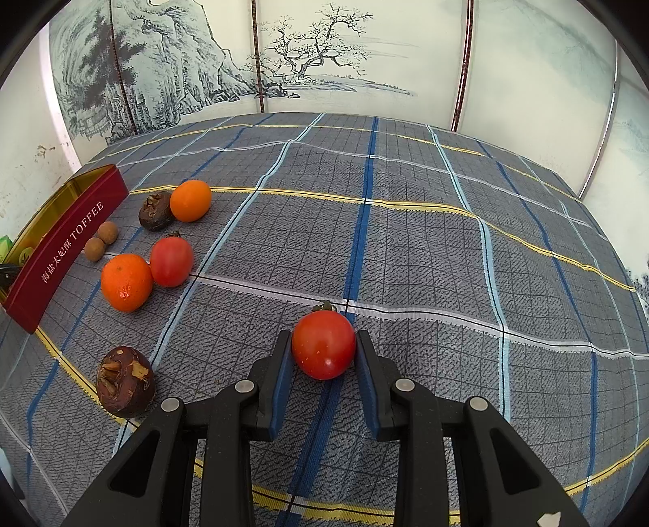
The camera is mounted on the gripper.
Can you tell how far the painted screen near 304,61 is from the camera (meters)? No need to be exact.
0.43
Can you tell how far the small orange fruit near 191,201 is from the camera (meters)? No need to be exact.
0.18
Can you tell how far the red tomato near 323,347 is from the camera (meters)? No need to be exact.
0.10
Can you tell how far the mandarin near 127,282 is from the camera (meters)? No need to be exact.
0.12
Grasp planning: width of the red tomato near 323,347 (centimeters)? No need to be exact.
3
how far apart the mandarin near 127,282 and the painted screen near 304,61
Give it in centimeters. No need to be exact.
60
